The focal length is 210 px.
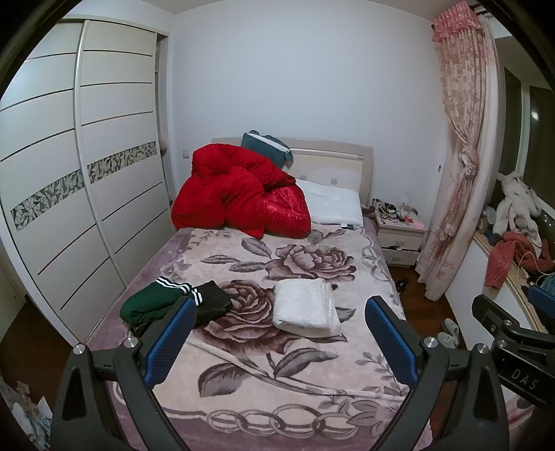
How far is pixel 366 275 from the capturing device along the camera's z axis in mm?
1197

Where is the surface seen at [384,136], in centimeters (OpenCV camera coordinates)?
(101.4, -94.5, 169.3)

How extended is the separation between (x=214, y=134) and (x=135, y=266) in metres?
1.57

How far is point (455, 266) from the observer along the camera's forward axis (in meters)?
1.34

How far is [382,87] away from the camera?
1.45 metres

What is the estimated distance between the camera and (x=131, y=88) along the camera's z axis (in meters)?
1.23

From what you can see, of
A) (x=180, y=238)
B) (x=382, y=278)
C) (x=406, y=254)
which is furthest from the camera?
(x=406, y=254)

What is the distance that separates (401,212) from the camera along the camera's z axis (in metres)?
1.91

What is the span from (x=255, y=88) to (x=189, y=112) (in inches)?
30.55

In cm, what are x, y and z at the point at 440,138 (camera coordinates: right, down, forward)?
(165.3, -99.2, 153.3)

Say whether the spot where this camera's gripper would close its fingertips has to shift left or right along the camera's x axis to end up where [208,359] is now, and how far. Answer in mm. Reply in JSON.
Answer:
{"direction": "left", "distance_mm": 282}

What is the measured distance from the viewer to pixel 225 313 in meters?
0.93

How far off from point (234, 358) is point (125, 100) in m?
2.12

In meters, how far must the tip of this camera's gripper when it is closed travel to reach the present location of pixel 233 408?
0.74

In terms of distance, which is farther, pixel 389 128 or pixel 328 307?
pixel 389 128

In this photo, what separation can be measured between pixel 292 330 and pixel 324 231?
91.3 cm

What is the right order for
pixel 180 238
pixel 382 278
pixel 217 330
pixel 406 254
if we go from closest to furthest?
pixel 217 330
pixel 382 278
pixel 180 238
pixel 406 254

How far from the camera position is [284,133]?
187.0cm

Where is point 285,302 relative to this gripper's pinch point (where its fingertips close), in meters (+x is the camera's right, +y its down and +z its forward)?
(0.030, 0.262, 0.775)

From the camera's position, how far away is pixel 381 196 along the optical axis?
6.562 ft

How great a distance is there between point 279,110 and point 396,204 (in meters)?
1.54

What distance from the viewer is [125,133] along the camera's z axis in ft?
4.44

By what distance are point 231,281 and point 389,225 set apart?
4.822ft

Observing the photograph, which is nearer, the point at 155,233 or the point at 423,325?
the point at 423,325

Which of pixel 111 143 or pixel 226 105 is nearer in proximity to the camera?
pixel 111 143

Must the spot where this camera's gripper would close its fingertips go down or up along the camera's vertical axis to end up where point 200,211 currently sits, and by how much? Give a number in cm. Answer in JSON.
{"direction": "up", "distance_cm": 21.6}

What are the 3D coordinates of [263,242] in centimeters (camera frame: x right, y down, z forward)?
(-10.5, 5.2, 147.0)
